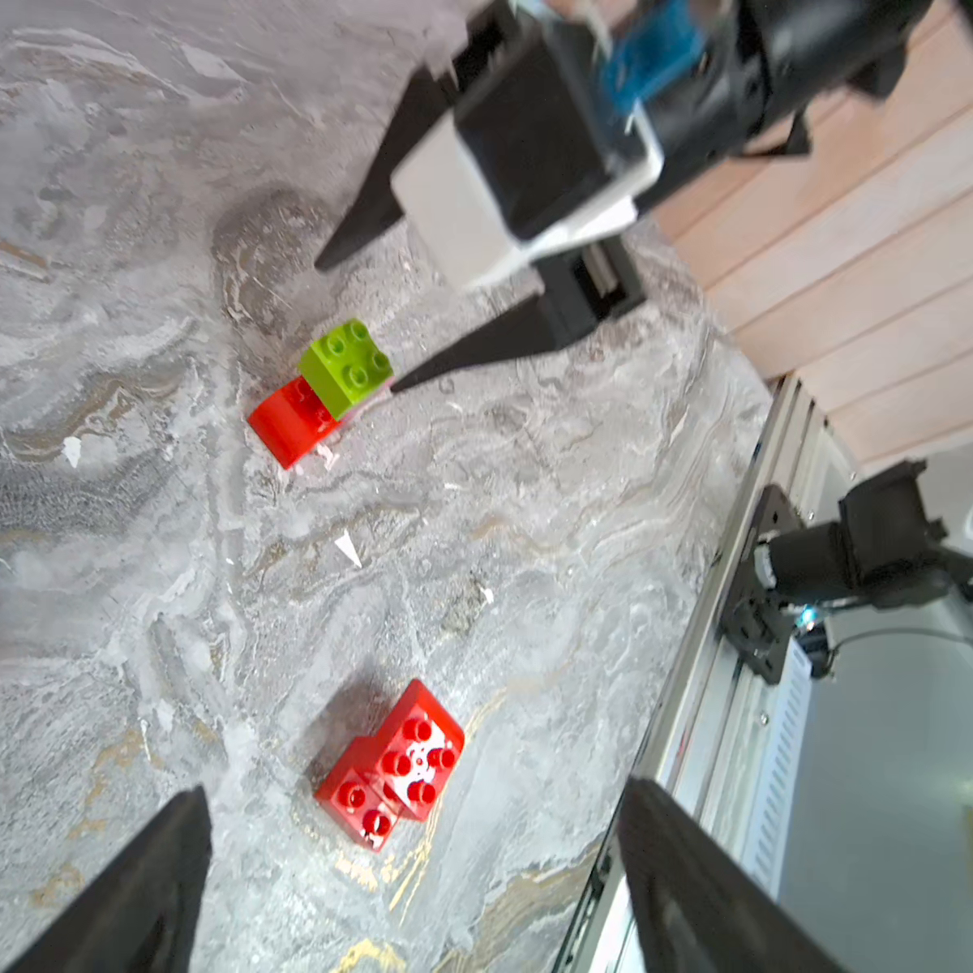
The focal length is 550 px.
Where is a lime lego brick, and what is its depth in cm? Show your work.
Pixel: (346, 370)
Endpoints: (313, 390), (374, 344)
Span in pixels = √((374 - 313)² + (390 - 344)²) = 76 px
Physical span ≈ 3.5 cm
Distance from the camera = focal length × physical span / span in pixels = 550 × 3.5 / 76 = 25.3 cm
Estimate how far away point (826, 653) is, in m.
0.507
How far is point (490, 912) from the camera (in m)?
0.267
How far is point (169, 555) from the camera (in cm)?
23.9
